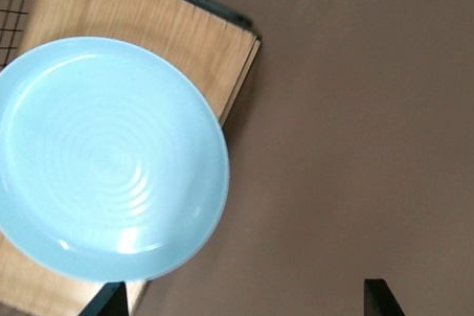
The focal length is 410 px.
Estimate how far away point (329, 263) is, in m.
0.509
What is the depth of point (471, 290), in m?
0.518
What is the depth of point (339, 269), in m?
0.511
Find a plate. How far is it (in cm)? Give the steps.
Location: (98, 154)
Edges: (99, 38), (99, 280)
Apparent span = 280 - 38 = 242 px
Physical span ≈ 17.4 cm
Depth = focal length * physical span / apparent span = 410 * 17.4 / 242 = 29.5 cm
